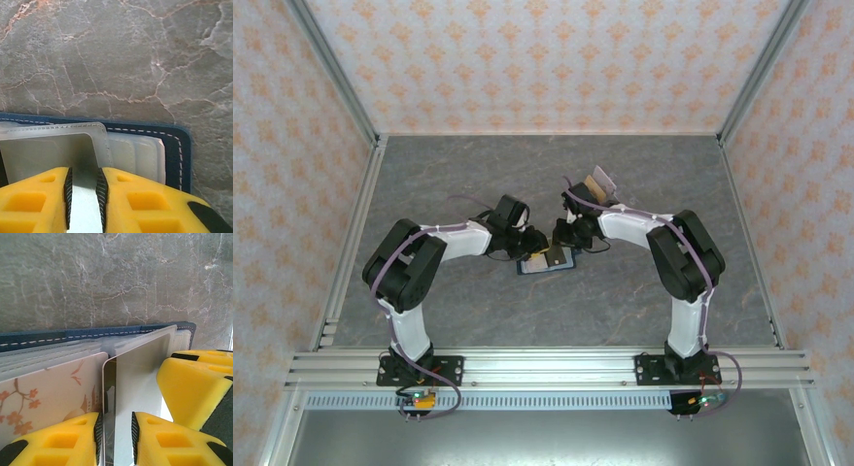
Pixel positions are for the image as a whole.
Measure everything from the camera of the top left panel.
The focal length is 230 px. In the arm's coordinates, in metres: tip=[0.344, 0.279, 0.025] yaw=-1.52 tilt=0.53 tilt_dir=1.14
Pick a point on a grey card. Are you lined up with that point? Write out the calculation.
Grey card: pixel (51, 151)
Where the gripper would land: (89, 174)
Error right in the image ≈ -0.018 m
Error up in the image ≈ 0.007 m
Image right, in the arm's axes = (cos(yaw), sin(yaw)) = (cos(-1.52), sin(-1.52)) = (0.051, -0.999)
Image up, in the arm's axes = (-sin(yaw), cos(yaw)) = (0.999, 0.051)
Move = error right × image right + error up × image up = -0.018 × (0.051, -0.999) + 0.007 × (0.999, 0.051) = (0.006, 0.018) m
Target = tip + move = (0.344, 0.279) + (0.006, 0.018) = (0.350, 0.297) m
Length of the move = √(0.006² + 0.018²) = 0.019 m
Lined up (within 0.02 m)? 0.019 < 0.02, so yes
